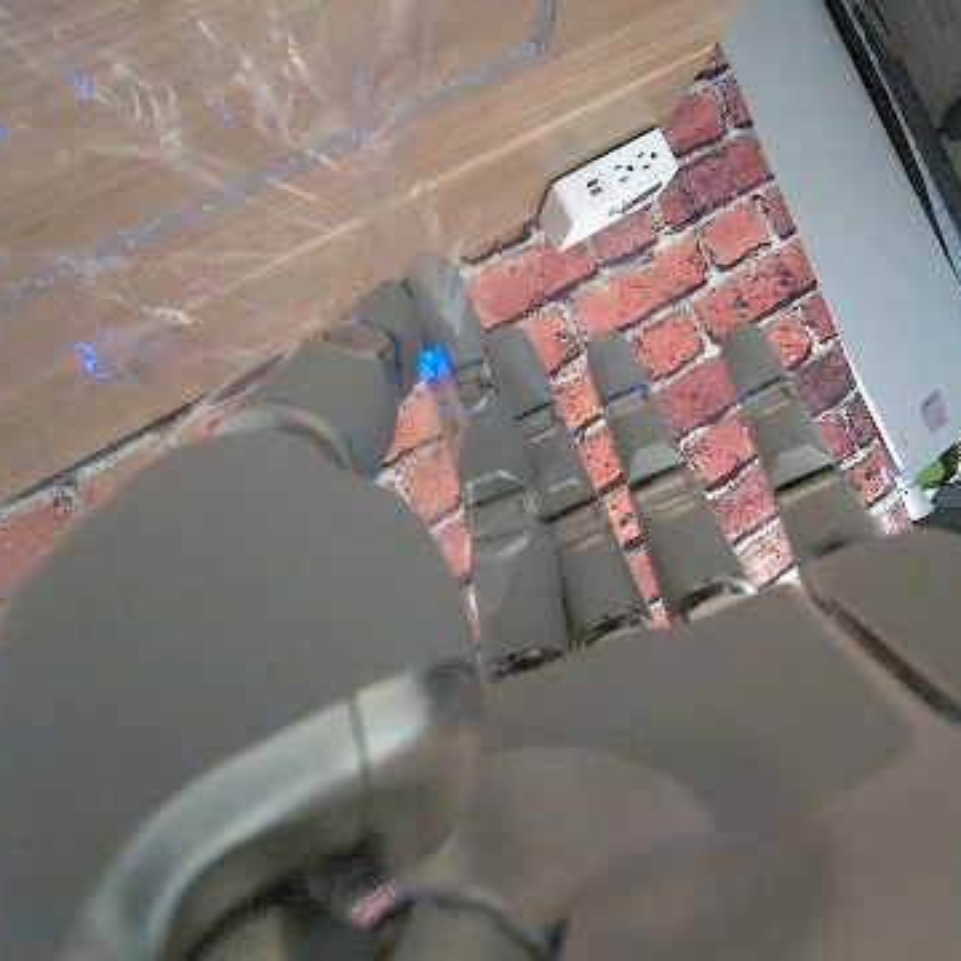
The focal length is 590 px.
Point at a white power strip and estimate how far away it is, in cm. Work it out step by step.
Position in the image: (623, 177)
Edges: (542, 224), (674, 154)
Size in the image = sqrt((674 - 542)**2 + (224 - 154)**2) = 149 px
Real size ~ 15.4 cm
Depth = focal length * real size / size in the image = 590 * 15.4 / 149 = 61.0 cm
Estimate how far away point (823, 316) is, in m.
0.781
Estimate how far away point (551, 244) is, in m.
0.687
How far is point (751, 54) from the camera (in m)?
1.509
